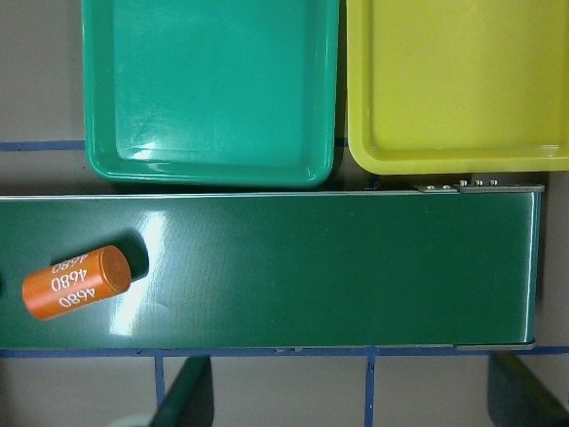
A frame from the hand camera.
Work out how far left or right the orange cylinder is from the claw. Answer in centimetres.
left 21.2
